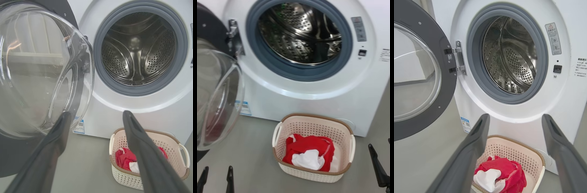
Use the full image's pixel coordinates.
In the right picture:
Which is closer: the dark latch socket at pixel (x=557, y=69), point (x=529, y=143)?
dark latch socket at pixel (x=557, y=69)
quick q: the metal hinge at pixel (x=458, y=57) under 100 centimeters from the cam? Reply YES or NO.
YES
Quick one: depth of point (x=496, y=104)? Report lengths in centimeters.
56.8
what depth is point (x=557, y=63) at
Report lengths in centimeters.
34.2
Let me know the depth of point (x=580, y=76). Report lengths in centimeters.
30.3
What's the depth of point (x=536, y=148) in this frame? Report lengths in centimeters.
50.1
